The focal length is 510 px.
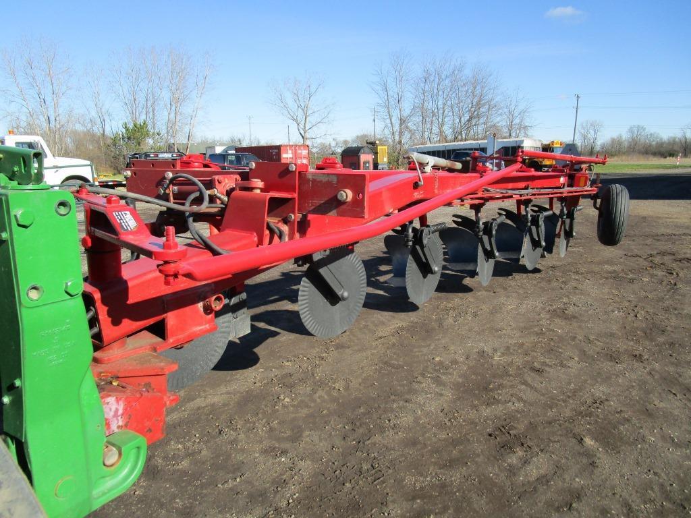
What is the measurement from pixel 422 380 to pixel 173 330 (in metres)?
1.83

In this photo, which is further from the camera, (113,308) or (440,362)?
(440,362)

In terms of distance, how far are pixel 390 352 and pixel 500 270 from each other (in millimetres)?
3212

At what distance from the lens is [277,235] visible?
9.73 ft

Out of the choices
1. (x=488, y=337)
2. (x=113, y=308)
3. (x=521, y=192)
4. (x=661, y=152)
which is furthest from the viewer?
(x=661, y=152)

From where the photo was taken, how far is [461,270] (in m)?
6.26

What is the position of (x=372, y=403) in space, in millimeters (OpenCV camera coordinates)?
(170, 923, 3232)

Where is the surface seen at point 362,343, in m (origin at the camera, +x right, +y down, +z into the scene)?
(0.14, 0.70, 4.20)

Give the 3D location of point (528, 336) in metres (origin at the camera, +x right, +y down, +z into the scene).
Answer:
(1.58, 0.67, 4.37)

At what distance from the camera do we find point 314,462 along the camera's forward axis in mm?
2637

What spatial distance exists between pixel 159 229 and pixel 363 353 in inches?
70.3

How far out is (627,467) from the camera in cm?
259

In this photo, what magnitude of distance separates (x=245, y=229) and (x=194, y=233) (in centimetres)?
31

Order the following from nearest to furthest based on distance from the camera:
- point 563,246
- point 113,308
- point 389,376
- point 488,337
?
1. point 113,308
2. point 389,376
3. point 488,337
4. point 563,246

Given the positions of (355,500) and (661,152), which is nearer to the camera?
(355,500)

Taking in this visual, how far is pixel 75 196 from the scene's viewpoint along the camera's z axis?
2324mm

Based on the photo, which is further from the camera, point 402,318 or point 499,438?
point 402,318

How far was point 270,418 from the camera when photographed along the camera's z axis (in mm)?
3043

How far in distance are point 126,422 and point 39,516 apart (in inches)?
19.6

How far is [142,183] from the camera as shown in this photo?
355cm

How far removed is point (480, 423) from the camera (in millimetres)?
3004

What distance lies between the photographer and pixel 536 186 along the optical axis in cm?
628

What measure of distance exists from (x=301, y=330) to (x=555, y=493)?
2.55 meters
